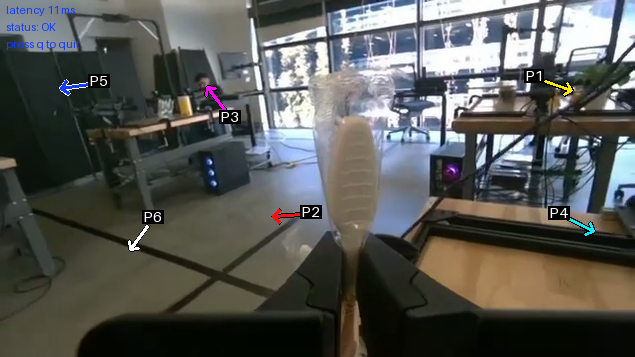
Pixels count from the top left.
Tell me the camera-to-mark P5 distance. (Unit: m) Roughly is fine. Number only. 3.8
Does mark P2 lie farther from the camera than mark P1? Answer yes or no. Yes.
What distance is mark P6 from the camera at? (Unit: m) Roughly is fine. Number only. 2.4
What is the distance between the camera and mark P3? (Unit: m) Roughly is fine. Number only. 3.7
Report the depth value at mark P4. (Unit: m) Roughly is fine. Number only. 0.5
